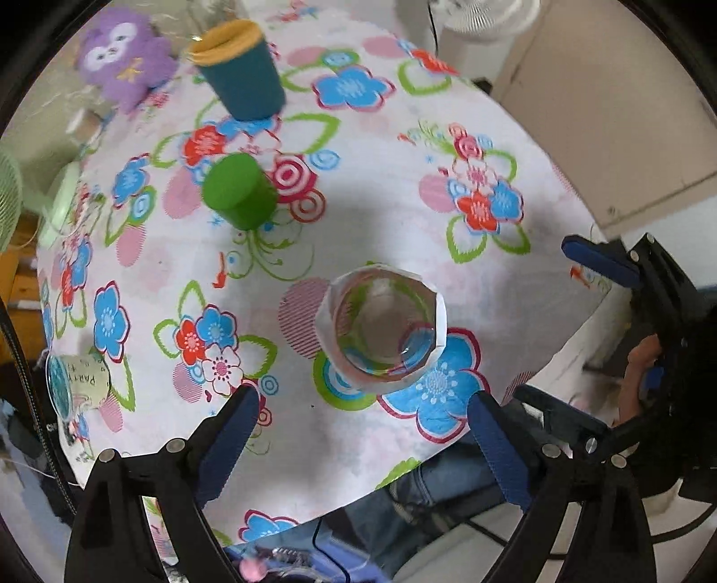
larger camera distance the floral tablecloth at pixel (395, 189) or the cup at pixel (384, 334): The floral tablecloth.
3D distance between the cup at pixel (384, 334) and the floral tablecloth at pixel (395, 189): 13.4 centimetres.
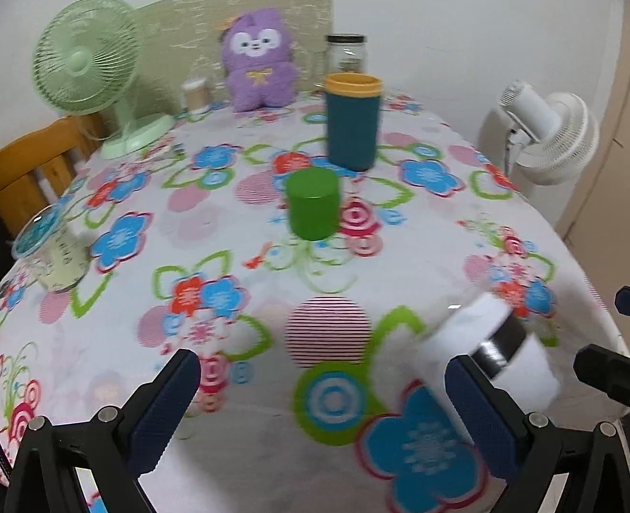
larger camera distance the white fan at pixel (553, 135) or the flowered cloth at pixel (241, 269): The white fan.
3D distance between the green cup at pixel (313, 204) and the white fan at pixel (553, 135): 68.8 centimetres.
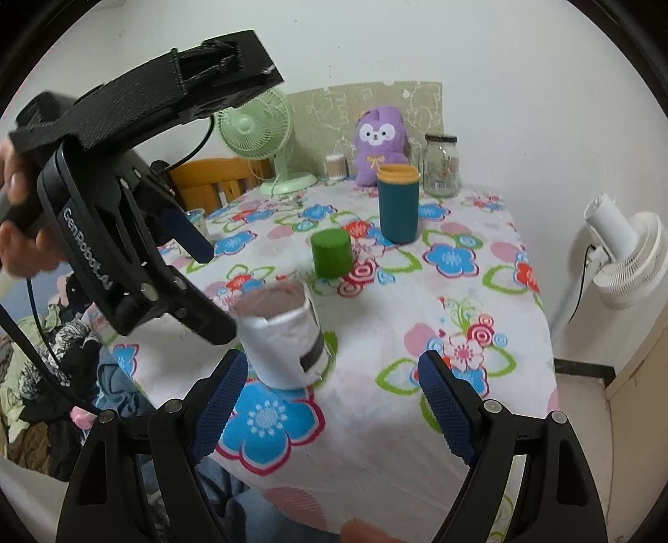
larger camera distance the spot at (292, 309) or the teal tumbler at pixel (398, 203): The teal tumbler at pixel (398, 203).
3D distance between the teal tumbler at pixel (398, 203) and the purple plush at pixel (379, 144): 31.3 centimetres.
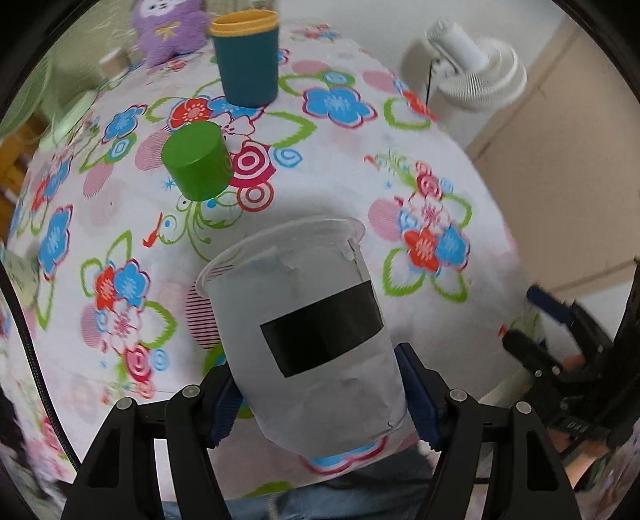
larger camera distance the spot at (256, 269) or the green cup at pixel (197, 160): The green cup at pixel (197, 160).
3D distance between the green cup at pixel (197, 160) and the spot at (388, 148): 17.1 centimetres.
